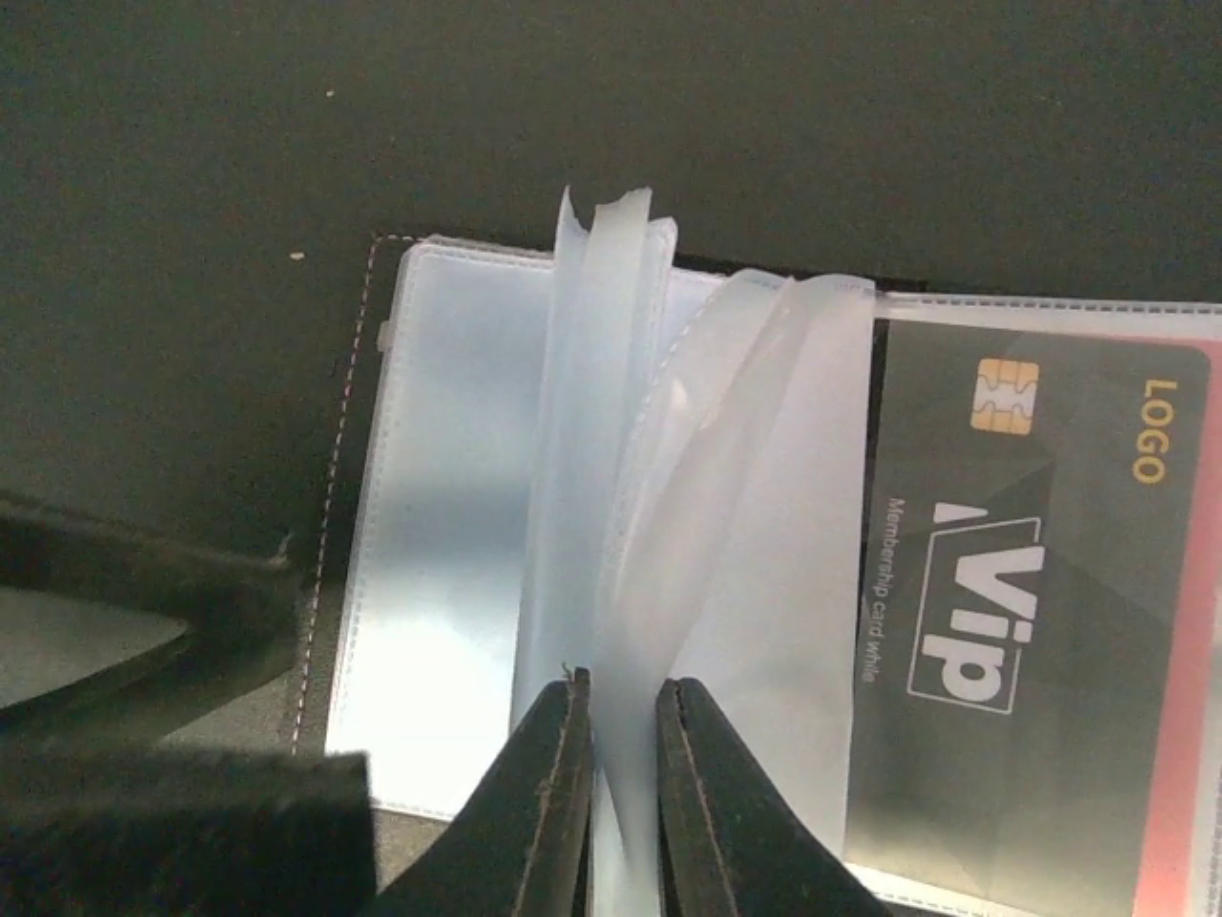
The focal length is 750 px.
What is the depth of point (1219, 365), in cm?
10.8
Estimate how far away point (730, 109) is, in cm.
13.4
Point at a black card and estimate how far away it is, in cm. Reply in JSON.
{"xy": [1028, 495], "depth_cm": 11.4}
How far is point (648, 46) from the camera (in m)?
0.136
